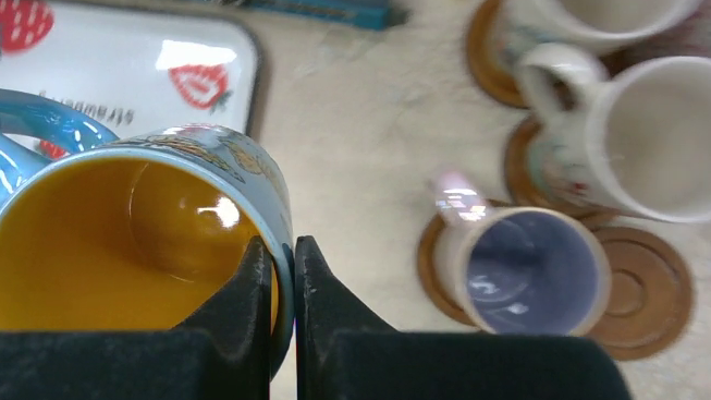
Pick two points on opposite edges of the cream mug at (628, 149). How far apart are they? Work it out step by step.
Physical size ≈ 8.2 cm
Opposite edges: (622, 212), (636, 66)
Apparent size = √((636 − 622)² + (212 − 66)²) = 147 px
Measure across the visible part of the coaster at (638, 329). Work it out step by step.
Physical size ≈ 10.4 cm
Opposite edges: (636, 359), (647, 232)
Apparent size = √((647 − 636)² + (359 − 232)²) = 127 px
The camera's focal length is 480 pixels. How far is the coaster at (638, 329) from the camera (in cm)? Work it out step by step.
Depth = focal length × physical size ÷ apparent size = 480 × 10.4 ÷ 127 = 39.3 cm
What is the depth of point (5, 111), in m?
0.15
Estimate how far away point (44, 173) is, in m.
0.12
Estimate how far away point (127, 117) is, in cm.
46.3
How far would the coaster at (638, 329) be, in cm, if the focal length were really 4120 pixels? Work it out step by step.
Depth = focal length × physical size ÷ apparent size = 4120 × 10.4 ÷ 127 = 337.4 cm
